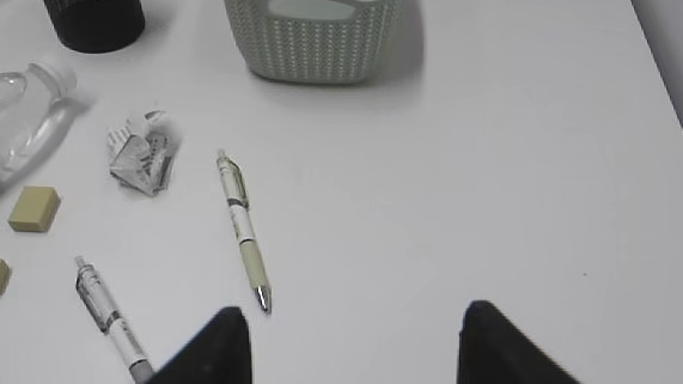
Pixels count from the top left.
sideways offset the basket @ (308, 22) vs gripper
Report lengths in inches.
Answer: left by 1.2
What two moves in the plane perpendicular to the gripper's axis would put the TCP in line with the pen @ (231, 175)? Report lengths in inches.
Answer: left by 3.5, down by 2.8
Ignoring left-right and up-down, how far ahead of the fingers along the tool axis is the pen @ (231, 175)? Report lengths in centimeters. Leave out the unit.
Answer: 31.7
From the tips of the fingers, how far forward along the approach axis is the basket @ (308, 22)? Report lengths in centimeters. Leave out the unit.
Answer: 37.4
